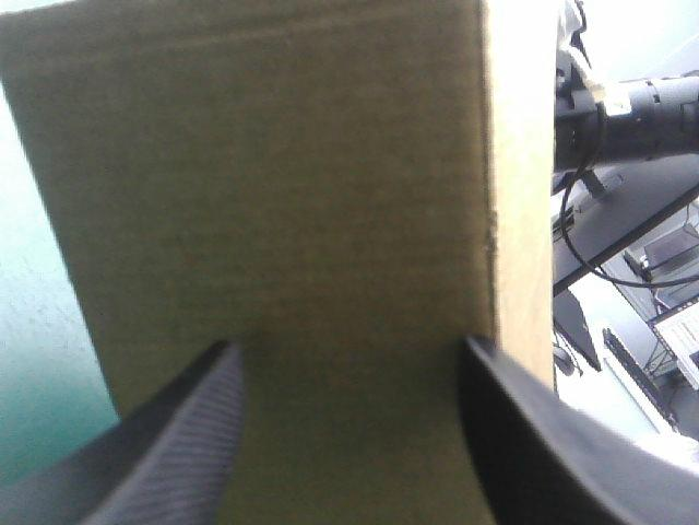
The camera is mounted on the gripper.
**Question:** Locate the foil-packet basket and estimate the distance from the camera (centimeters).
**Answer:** Not found

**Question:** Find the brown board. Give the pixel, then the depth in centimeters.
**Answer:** (273, 164), 10.9 cm

